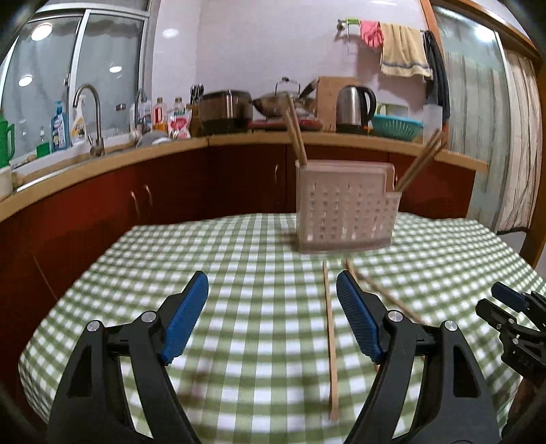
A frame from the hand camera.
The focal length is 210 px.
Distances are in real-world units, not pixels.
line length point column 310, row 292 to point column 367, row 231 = 15.0 centimeters
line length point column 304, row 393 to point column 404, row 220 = 47.0 centimeters
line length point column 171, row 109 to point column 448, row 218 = 147.8 centimeters
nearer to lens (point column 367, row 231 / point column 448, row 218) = Point column 367, row 231
